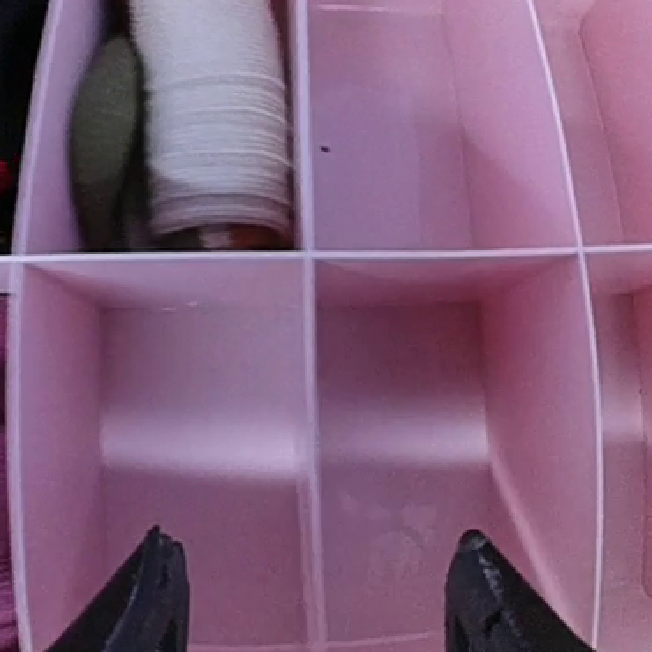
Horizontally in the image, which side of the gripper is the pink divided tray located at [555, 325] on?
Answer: right
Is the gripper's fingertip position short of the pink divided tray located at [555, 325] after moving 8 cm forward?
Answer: no
